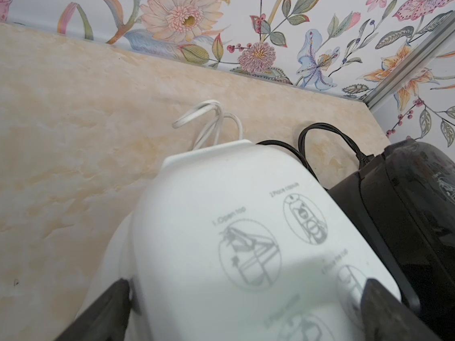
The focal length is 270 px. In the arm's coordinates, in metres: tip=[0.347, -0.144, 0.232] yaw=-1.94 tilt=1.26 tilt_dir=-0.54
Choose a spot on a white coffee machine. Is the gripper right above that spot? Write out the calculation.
White coffee machine: pixel (241, 242)
Going straight down, the gripper lands at: (247, 296)
Offset right in the image ≈ -0.010 m
Offset up in the image ≈ 0.011 m
Image right, in the arm's axes = (cos(yaw), sin(yaw)) = (cos(-1.94), sin(-1.94)) = (-0.361, -0.933)
Image up, in the arm's axes = (-sin(yaw), cos(yaw)) = (0.933, -0.361)
Move = offset right * image right + offset up * image up = -0.010 * (-0.361, -0.933) + 0.011 * (0.933, -0.361) = (0.014, 0.005) m
Goal = tip + move = (0.347, -0.144) + (0.014, 0.005) = (0.361, -0.139) m
Distance to move = sqrt(0.014^2 + 0.005^2) = 0.015 m
Lined up (within 0.02 m)? 0.015 < 0.02, so yes
